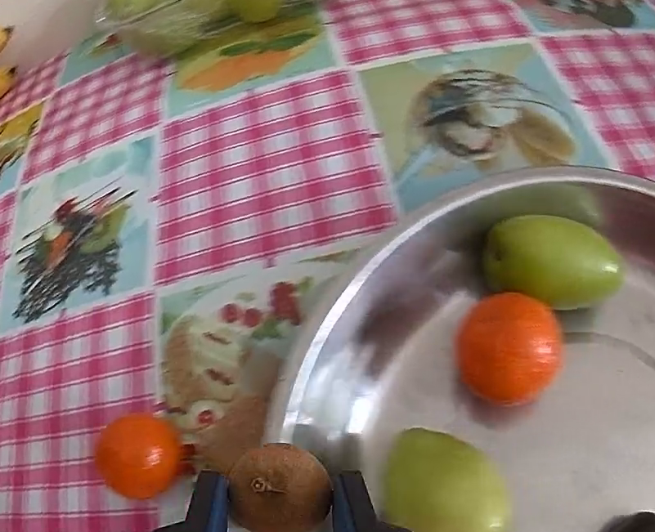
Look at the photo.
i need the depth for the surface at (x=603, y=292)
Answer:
6.9 in.
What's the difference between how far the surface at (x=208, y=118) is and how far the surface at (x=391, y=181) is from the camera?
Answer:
2.2 in.
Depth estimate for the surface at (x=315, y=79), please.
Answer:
11.7 in.
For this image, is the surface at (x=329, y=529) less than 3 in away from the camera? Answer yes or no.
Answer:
No.
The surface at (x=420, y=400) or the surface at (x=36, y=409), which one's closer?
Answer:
The surface at (x=420, y=400).
